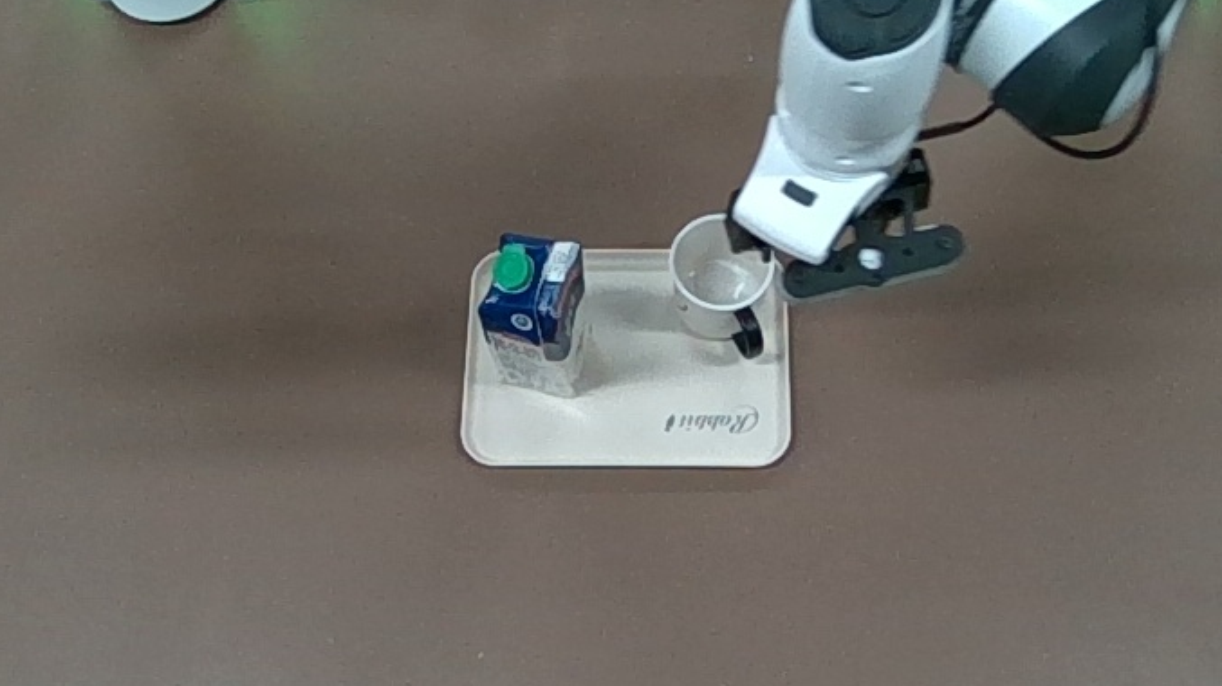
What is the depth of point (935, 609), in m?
1.049
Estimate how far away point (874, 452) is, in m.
1.100
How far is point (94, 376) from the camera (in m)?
1.146
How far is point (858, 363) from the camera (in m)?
1.130
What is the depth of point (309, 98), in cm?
125.0
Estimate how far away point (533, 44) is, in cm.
126.2
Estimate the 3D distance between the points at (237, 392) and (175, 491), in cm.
10.7
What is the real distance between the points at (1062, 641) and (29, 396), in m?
0.982
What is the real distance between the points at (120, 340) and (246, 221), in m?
0.169
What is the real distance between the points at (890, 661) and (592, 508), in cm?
29.6
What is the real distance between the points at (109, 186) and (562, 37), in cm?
49.1
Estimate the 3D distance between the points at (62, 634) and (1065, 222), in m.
1.017
